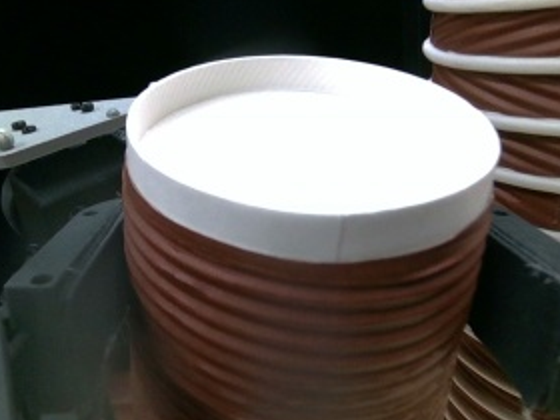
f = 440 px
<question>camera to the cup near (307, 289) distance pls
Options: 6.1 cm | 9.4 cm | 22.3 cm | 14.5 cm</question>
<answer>6.1 cm</answer>
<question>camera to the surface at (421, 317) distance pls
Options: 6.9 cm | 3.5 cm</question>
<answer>6.9 cm</answer>
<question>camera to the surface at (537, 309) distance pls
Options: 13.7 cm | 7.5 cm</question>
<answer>7.5 cm</answer>
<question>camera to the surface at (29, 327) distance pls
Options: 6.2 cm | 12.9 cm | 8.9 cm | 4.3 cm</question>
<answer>6.2 cm</answer>
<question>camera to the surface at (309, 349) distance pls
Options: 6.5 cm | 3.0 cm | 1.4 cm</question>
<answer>6.5 cm</answer>
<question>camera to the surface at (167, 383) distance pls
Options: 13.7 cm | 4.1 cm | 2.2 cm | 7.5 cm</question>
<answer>7.5 cm</answer>
